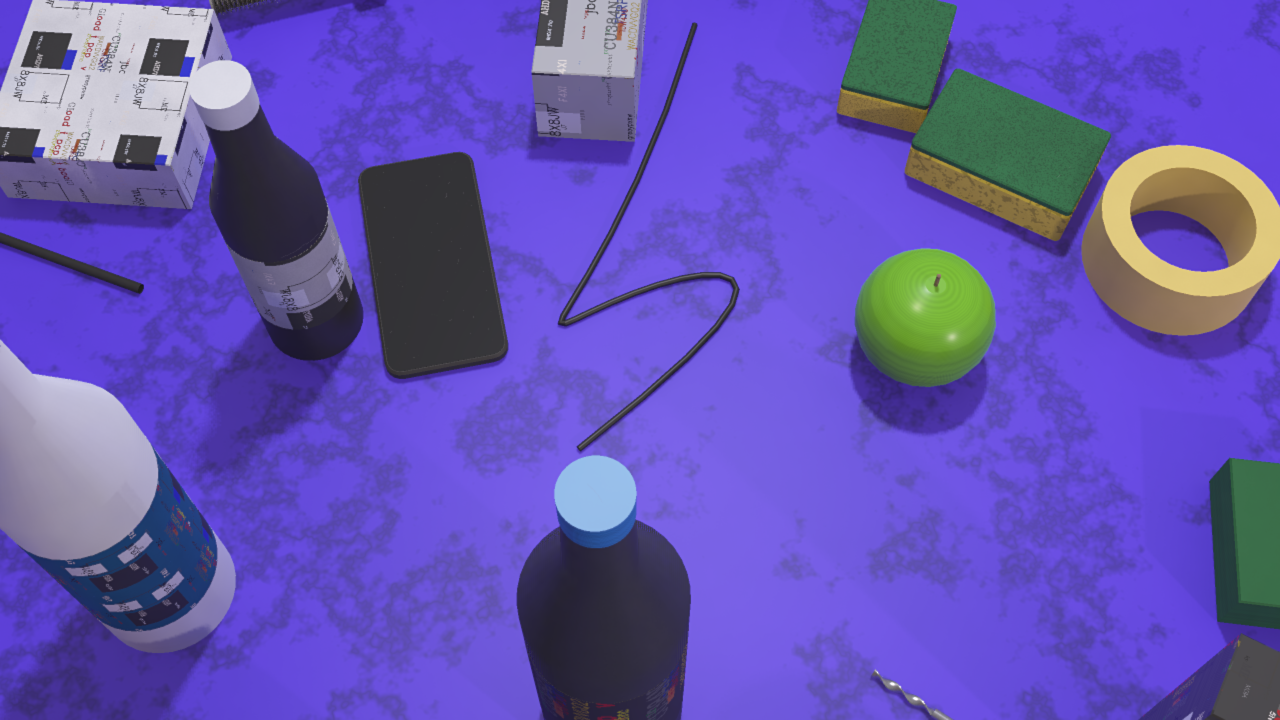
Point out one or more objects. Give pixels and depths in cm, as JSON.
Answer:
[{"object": "sponge", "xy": [1006, 153], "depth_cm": 92.7}, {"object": "phone", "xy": [431, 266], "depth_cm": 92.2}]

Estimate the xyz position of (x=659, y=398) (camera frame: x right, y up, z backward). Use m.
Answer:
(0.012, -0.023, -0.887)

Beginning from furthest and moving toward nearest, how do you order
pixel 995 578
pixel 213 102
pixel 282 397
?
pixel 282 397 > pixel 995 578 > pixel 213 102

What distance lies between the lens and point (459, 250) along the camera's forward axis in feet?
3.043

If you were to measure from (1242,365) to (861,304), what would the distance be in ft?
0.803

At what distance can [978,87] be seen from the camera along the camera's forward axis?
952 millimetres

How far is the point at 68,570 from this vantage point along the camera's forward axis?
0.695m

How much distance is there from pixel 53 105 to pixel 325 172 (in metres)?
0.174

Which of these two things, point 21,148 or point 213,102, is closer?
point 213,102

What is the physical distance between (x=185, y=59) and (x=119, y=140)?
72 millimetres

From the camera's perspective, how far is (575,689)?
25.05 inches

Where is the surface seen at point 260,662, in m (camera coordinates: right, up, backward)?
(-0.211, -0.168, -0.812)

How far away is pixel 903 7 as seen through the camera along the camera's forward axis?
0.988 m

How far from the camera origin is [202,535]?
2.531 feet

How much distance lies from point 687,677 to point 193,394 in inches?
13.62

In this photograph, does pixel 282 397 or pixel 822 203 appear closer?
pixel 282 397

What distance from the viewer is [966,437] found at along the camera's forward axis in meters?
0.874

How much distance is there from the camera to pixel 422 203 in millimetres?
944
